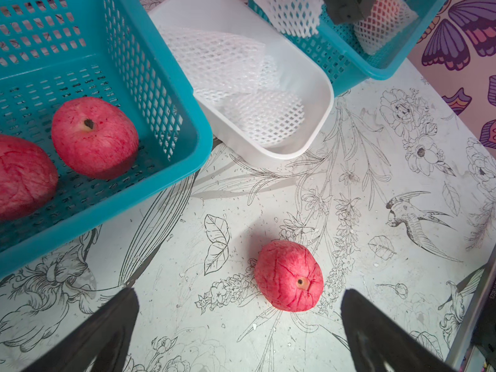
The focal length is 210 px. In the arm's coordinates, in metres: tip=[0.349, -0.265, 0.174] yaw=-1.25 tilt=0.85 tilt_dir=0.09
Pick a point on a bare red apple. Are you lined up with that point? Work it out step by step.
Bare red apple: pixel (288, 275)
Going straight down, the gripper lands at: (206, 279)
Error right in the picture: about 0.073 m
Error up in the picture: about 0.004 m
Picture right, in the arm's axes = (cos(yaw), sin(yaw)) = (cos(-1.25), sin(-1.25)) = (0.315, -0.949)
Picture up, in the arm's axes = (-sin(yaw), cos(yaw)) = (0.949, 0.315)
Move = error right * picture right + error up * picture up = 0.073 * (0.315, -0.949) + 0.004 * (0.949, 0.315) = (0.027, -0.068) m
Goal = tip + move = (0.349, -0.265) + (0.027, -0.068) = (0.376, -0.333) m
Distance to move = sqrt(0.027^2 + (-0.068)^2) = 0.073 m
Lined up (within 0.02 m)? 0.073 >= 0.02, so no
